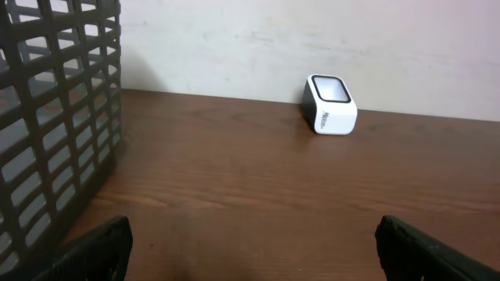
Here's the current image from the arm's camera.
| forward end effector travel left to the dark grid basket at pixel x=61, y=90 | 12.1cm |
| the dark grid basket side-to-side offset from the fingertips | left 14.7cm |
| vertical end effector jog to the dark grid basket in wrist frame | up 2.1cm |
